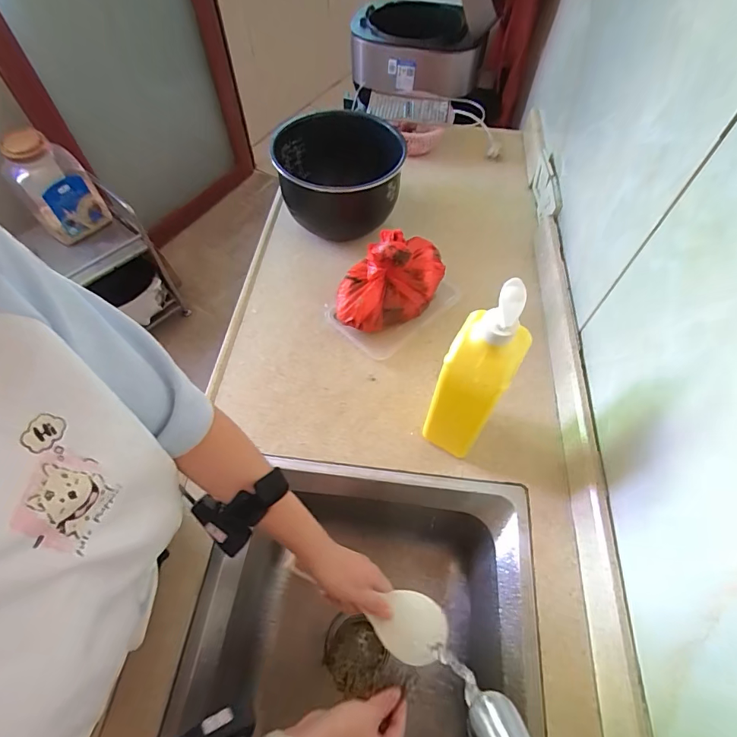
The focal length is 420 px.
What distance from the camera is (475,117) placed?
94.4cm

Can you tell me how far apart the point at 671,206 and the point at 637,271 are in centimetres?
7.7

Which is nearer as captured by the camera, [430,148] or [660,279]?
[660,279]

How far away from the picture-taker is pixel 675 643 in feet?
1.221

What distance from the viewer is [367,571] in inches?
18.36

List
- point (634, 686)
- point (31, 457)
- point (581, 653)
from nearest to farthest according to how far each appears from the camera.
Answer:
1. point (31, 457)
2. point (634, 686)
3. point (581, 653)

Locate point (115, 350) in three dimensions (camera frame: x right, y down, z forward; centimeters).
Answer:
(-19.5, -1.4, 32.7)

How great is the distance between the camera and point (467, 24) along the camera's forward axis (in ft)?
3.083

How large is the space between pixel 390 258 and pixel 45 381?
1.586 ft

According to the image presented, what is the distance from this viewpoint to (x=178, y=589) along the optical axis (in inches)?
20.23

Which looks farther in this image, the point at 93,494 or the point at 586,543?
the point at 586,543

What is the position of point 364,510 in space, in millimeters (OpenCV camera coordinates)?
(-7, 232, 691)

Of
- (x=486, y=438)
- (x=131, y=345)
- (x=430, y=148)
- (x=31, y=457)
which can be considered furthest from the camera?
(x=430, y=148)

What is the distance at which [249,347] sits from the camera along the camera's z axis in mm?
683

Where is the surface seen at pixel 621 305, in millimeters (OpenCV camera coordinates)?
(319, -80, 534)

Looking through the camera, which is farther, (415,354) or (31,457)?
(415,354)

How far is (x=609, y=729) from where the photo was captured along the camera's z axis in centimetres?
42.8

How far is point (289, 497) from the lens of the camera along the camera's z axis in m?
0.450

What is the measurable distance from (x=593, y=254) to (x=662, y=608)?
47.1cm

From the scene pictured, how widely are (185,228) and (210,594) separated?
1.837 metres

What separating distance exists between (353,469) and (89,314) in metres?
0.379

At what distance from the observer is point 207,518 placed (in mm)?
448

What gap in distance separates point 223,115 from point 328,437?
2.079 metres
